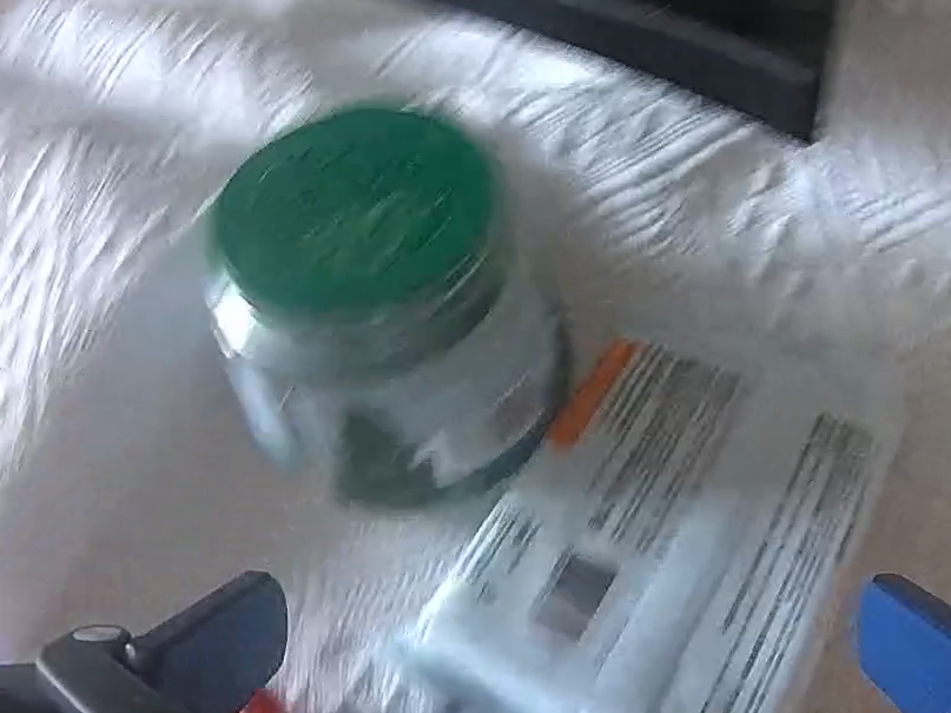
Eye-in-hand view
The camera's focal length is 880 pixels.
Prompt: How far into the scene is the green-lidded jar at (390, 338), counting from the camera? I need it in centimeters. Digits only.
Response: 16.6

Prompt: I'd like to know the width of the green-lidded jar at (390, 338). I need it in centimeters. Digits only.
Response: 6.7

